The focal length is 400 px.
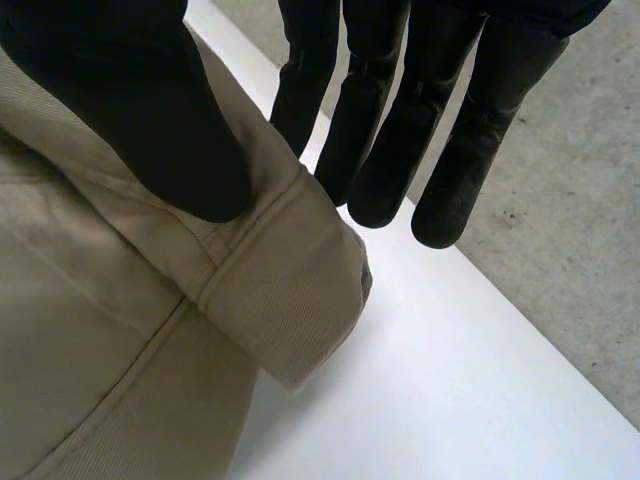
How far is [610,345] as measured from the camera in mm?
448

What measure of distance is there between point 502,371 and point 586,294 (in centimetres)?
16.2

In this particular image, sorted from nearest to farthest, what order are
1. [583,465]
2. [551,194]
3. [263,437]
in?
[263,437] < [583,465] < [551,194]

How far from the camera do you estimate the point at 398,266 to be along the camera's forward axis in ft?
1.415

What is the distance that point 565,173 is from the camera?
0.459 m

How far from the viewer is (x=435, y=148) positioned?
0.537m

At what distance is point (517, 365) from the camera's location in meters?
0.406

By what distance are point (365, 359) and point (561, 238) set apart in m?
0.306

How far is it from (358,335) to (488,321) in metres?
0.188

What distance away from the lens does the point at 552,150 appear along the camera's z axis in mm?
464

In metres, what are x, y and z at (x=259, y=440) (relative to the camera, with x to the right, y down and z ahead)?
(-0.035, 0.125, 0.240)

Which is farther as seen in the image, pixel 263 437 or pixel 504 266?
pixel 504 266

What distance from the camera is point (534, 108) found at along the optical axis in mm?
472

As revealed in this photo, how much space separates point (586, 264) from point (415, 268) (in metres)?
0.204

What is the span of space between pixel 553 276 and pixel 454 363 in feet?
0.667

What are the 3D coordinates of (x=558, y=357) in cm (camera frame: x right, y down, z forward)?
(28.6, 14.3, 46.2)

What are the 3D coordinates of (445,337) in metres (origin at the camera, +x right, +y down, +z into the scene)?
(0.128, 0.100, 0.388)

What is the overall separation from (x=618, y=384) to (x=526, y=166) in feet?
0.893

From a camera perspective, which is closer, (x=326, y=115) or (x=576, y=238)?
(x=576, y=238)

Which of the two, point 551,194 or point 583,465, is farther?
point 551,194

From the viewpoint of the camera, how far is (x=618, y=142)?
43.1 centimetres

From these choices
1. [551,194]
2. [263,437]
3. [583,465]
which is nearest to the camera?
[263,437]

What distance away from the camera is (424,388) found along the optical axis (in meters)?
0.332
